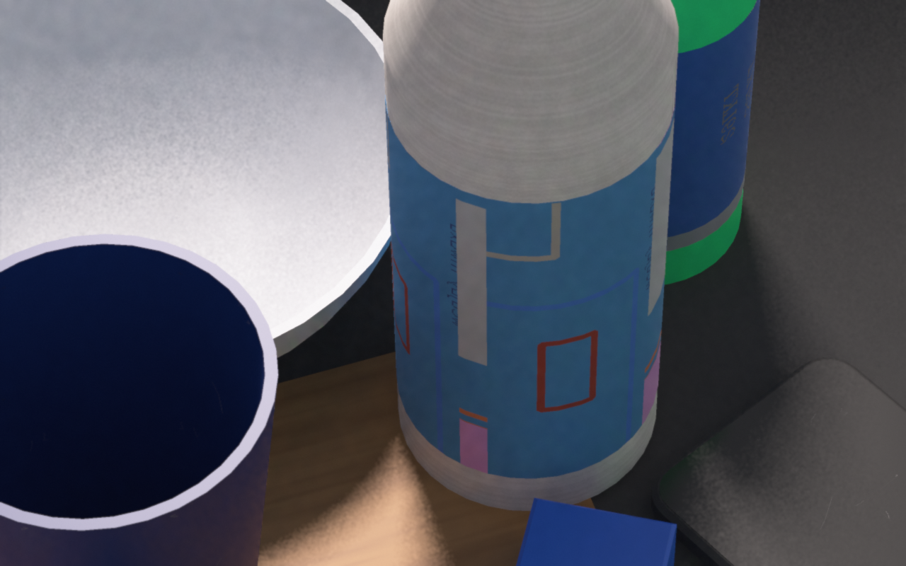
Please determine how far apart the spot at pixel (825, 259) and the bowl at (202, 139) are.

around 18.0cm

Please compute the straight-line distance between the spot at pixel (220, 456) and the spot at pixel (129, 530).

around 8.7cm

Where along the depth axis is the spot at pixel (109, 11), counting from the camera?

around 96.2cm

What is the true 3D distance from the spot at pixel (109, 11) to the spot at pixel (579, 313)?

around 20.5cm

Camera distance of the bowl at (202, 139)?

around 96.5cm

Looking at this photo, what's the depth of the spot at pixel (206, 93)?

around 96.5cm

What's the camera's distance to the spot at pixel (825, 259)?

around 94.6cm

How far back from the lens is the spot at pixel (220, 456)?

around 84.4cm

